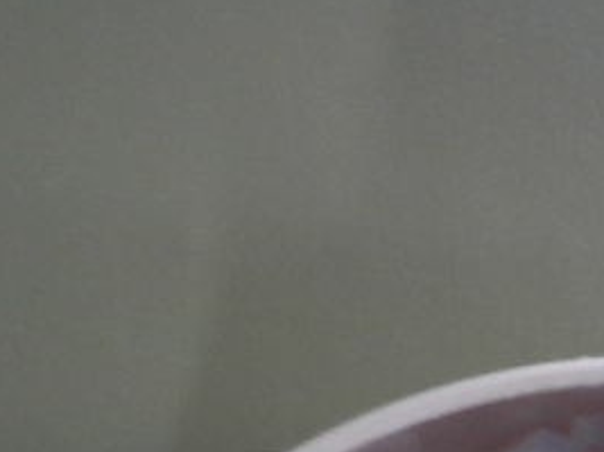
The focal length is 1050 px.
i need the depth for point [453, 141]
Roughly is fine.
0.24m
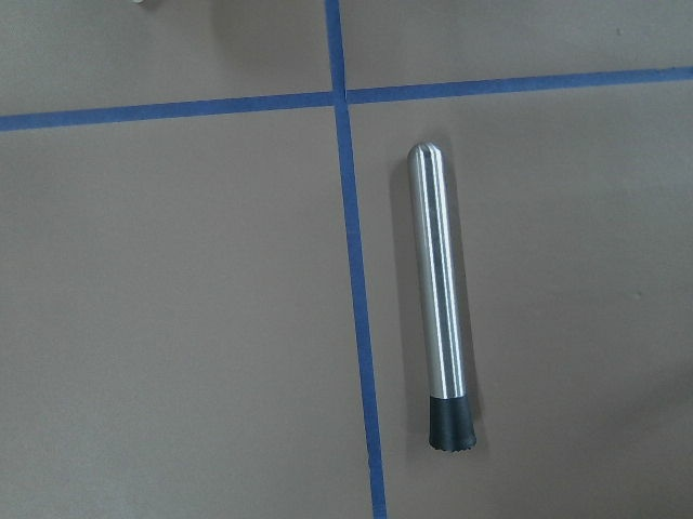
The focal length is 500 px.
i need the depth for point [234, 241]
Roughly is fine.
0.34m
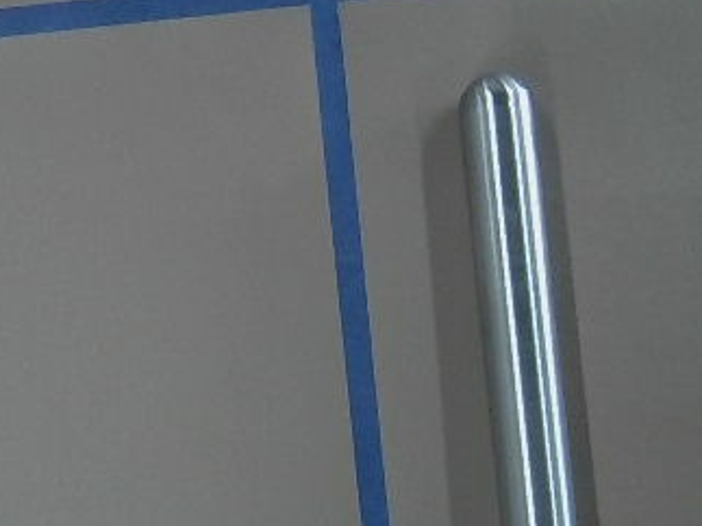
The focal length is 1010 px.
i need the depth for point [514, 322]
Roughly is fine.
0.35m
